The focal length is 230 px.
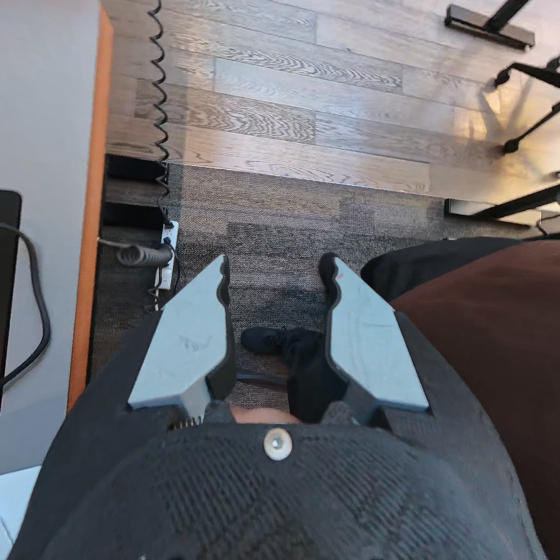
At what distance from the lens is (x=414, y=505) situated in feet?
0.137

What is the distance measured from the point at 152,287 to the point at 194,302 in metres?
0.938

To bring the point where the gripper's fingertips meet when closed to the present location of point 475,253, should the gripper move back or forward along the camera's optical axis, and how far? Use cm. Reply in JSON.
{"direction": "forward", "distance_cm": 13.5}

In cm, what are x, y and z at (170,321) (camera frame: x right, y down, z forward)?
(-4.0, 1.5, 8.6)

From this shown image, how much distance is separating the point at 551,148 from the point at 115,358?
2150 mm

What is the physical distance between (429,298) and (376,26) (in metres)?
1.628

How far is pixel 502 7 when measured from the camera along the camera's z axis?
3.880 ft

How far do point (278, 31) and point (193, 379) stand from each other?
1543 millimetres

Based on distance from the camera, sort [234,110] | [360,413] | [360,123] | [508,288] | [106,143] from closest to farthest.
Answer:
[360,413] → [508,288] → [106,143] → [234,110] → [360,123]

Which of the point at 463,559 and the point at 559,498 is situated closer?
the point at 463,559

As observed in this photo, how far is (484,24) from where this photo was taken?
4.120 feet

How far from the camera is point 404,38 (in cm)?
119.9

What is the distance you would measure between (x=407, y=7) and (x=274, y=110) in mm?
959

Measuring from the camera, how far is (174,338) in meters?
0.079

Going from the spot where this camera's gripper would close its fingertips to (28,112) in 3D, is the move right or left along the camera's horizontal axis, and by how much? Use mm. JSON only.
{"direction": "left", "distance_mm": 294}

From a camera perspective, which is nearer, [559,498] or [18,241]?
[559,498]

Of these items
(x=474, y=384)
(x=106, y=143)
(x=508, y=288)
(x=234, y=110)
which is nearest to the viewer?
(x=474, y=384)

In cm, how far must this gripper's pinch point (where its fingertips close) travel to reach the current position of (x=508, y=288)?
18.3

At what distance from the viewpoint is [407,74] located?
1.187 meters

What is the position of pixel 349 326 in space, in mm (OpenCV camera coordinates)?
(25, 17, 84)

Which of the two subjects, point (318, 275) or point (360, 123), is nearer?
point (318, 275)

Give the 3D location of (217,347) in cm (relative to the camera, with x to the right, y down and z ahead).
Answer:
(-2.0, 2.2, 7.6)

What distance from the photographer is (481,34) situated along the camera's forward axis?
1.279m

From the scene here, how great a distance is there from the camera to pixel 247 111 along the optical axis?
1.025 metres

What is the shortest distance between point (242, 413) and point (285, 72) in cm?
137.3

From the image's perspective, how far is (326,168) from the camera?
42.39 inches

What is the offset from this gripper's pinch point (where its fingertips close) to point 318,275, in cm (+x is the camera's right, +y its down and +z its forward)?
(17.2, -0.6, 89.0)
